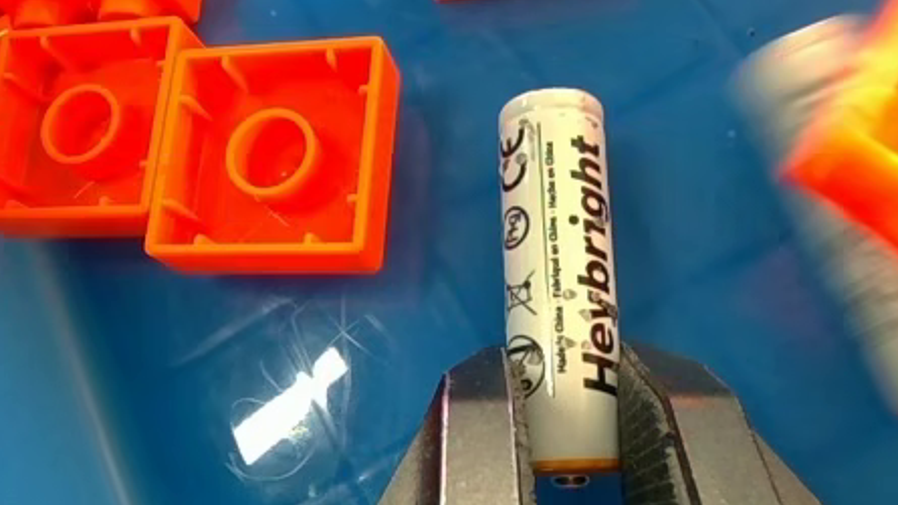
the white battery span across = 0.014 m.
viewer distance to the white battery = 0.103 m.
